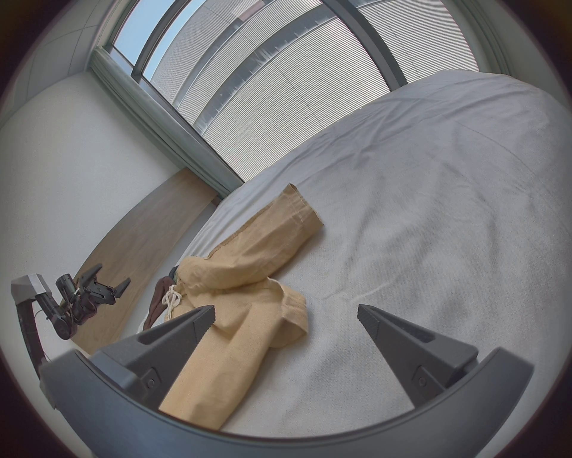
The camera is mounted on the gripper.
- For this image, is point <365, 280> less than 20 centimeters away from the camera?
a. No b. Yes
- b
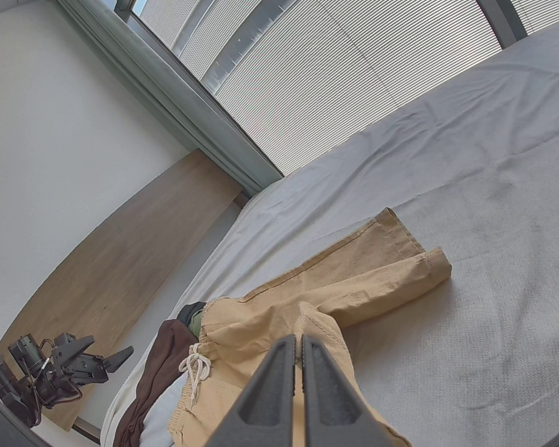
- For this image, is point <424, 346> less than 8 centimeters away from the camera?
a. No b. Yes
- a
